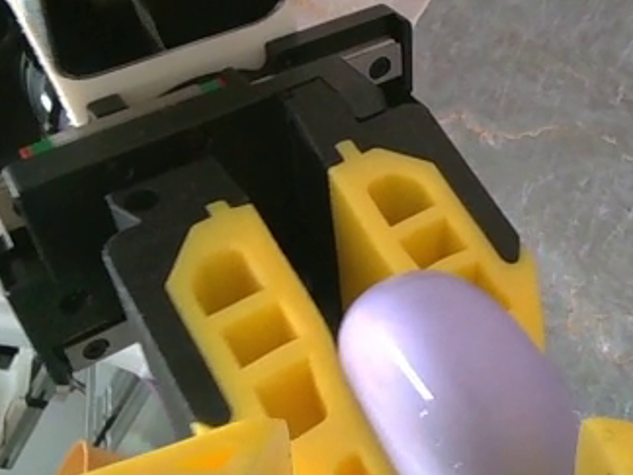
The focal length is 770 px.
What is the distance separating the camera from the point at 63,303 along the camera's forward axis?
0.547 feet

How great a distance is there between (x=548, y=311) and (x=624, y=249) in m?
0.061

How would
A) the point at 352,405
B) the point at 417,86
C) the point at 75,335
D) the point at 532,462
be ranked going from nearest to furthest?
1. the point at 532,462
2. the point at 352,405
3. the point at 75,335
4. the point at 417,86

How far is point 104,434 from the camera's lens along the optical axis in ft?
3.497

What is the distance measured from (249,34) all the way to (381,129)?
3.8 centimetres

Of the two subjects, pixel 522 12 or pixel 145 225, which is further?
pixel 522 12

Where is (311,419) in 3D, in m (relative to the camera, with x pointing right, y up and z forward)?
(0.000, -0.029, 0.128)

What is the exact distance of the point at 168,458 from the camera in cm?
8.4

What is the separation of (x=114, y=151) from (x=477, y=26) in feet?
1.597

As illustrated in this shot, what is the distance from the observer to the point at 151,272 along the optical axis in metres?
0.132

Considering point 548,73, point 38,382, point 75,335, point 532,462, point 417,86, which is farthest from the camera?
point 38,382

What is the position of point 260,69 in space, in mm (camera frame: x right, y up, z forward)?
(-12, 38, 174)

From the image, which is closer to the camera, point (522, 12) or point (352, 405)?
point (352, 405)

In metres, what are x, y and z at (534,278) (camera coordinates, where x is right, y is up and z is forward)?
(0.040, -0.008, 0.138)

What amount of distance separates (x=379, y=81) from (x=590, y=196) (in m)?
0.283

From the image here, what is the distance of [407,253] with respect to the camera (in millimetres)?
141

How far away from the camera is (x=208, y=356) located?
0.412 ft

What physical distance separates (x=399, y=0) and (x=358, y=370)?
2.244ft

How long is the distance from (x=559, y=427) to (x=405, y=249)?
0.046 m

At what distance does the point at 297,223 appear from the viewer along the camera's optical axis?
0.177m

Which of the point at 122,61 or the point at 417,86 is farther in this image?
the point at 417,86

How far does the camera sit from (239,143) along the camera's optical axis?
157mm

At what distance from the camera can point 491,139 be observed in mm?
522
